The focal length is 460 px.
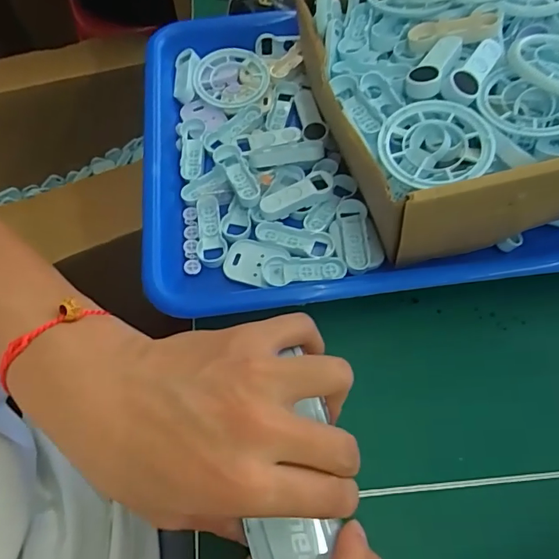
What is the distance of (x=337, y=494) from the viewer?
0.593ft

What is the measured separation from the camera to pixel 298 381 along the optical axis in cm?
18.6

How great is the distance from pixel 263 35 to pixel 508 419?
1.071 feet

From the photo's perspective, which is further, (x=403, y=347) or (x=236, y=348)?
(x=403, y=347)

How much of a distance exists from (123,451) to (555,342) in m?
0.243

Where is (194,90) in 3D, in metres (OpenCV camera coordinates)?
(-0.064, -0.142, 0.348)

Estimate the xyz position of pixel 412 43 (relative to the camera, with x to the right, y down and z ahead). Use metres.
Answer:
(0.082, -0.145, 0.284)

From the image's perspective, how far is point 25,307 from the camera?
0.643ft

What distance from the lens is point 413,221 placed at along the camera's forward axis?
0.761ft

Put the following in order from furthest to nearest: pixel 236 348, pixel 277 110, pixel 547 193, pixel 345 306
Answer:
pixel 277 110 > pixel 345 306 > pixel 547 193 > pixel 236 348

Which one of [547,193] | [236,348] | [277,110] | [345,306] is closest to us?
[236,348]

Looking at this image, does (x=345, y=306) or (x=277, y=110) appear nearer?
(x=345, y=306)

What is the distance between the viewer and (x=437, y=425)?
28.9cm

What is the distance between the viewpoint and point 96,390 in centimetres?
17.4

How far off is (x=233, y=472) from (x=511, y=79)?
24.8 cm

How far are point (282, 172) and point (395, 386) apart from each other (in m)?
0.159

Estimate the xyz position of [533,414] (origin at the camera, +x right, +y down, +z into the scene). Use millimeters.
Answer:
(153, 81, 278)

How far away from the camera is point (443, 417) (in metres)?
0.289

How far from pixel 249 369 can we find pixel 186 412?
28mm

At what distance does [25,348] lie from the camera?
0.183 metres

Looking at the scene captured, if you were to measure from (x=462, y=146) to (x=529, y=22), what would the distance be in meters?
0.114

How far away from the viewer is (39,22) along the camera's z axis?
116.3 cm

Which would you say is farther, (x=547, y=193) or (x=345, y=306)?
(x=345, y=306)
